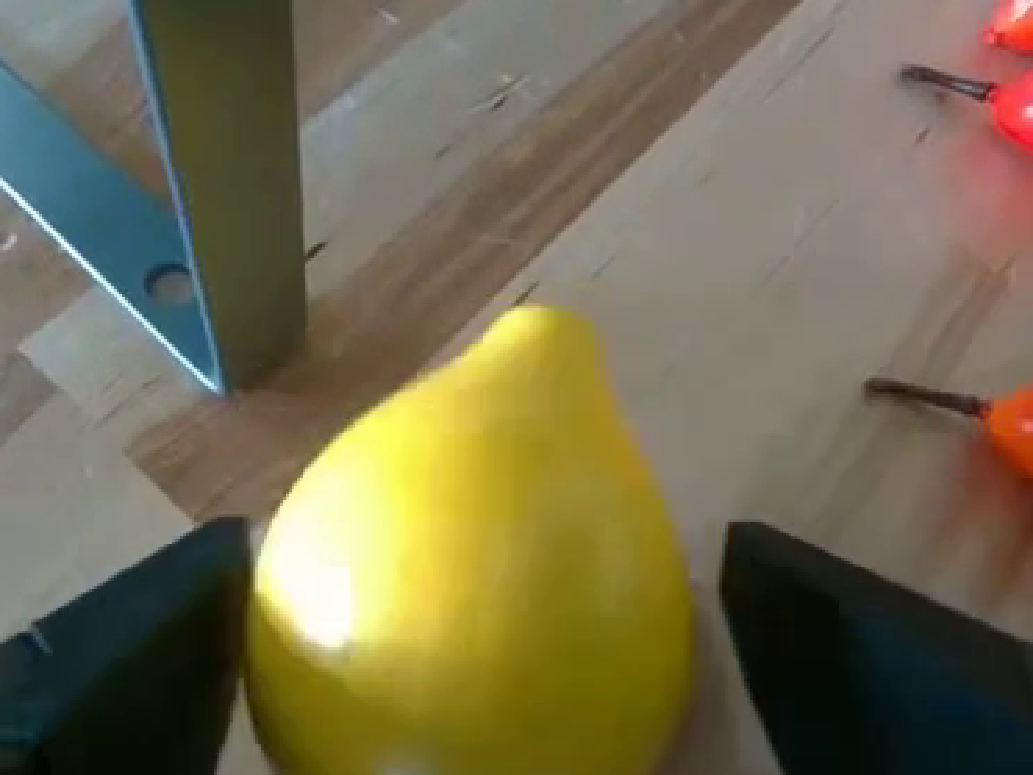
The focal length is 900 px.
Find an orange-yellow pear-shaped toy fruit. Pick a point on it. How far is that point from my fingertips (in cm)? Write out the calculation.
Where the fingertips would meet: pixel (484, 565), depth: about 11.0 cm
Orange-yellow pear-shaped toy fruit: pixel (470, 620), depth: about 8.1 cm
Ahead = object depth - fingertip depth = 8.1 - 11.0 = -2.9 cm
Right of the fingertips: about -0.4 cm
Down from the fingertips: about 0.0 cm
Total distance = sqrt(ahead^2 + right^2 + down^2) = sqrt((-2.9)^2 + (-0.4)^2 + 0.0^2) = 2.9 cm
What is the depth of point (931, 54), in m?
0.162
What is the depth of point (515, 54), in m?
0.155
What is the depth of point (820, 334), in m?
0.135
